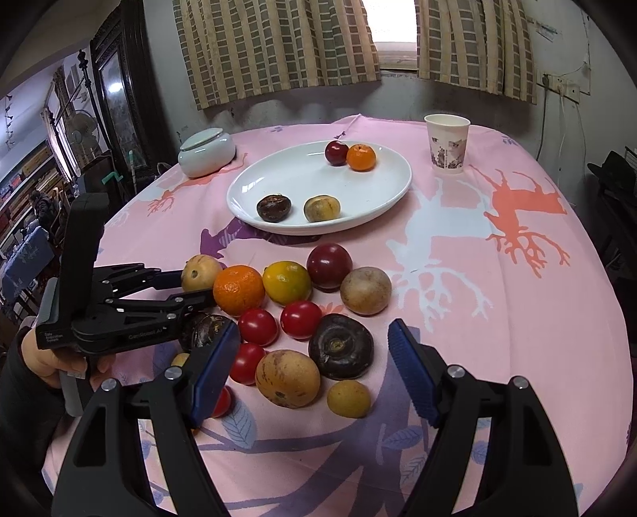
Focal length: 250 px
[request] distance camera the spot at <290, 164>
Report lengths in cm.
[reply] Around 39.9 cm.
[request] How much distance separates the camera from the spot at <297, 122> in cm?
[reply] Around 102.0 cm.
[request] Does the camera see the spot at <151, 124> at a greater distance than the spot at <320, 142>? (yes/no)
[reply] Yes.
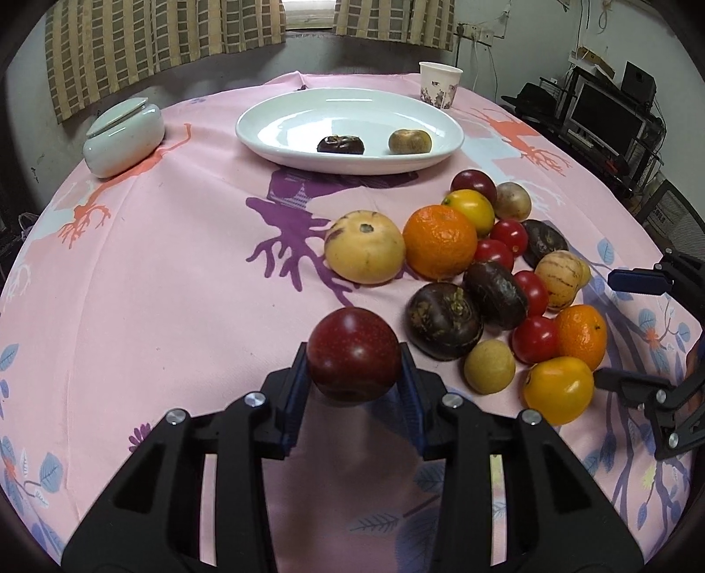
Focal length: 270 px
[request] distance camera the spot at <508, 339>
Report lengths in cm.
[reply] Around 14.0 cm.
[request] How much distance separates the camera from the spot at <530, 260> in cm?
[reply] Around 17.7 cm.
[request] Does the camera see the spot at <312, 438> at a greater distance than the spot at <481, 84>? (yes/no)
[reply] No.
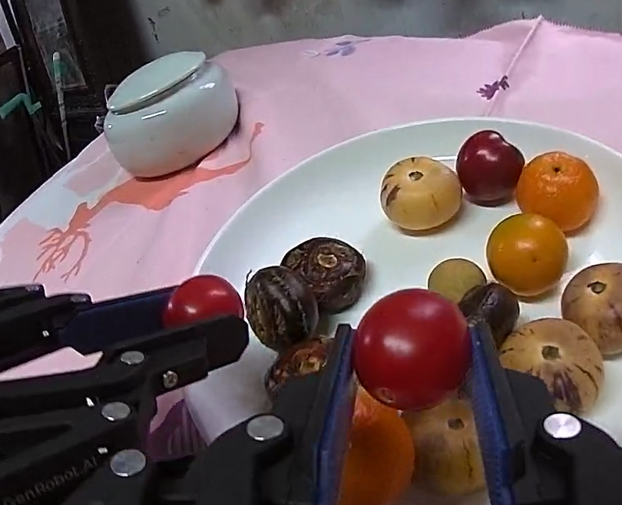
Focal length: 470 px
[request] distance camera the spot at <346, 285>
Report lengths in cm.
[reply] Around 23.5 cm.
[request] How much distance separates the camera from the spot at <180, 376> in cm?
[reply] Around 13.7 cm.
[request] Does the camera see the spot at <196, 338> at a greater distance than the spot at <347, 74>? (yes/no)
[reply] No.
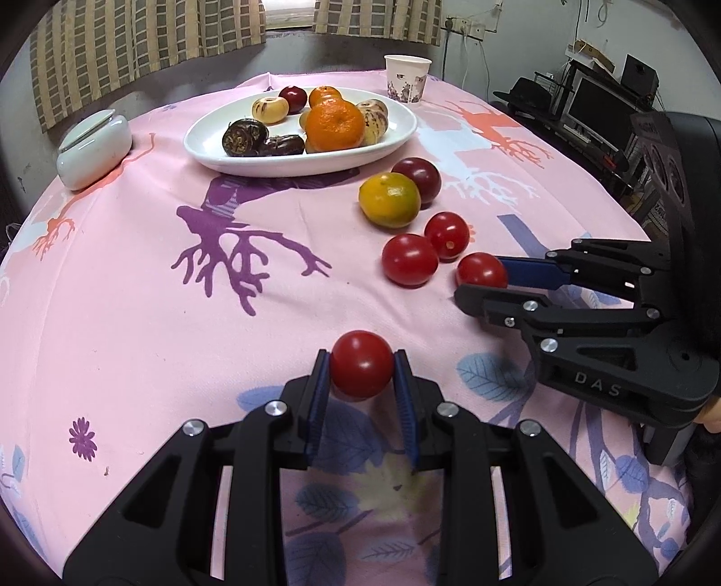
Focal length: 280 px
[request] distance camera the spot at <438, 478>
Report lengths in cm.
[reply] Around 9.8 cm.
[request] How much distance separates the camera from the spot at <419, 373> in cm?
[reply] Around 12.9 cm.
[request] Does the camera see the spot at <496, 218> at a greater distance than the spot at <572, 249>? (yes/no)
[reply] Yes.
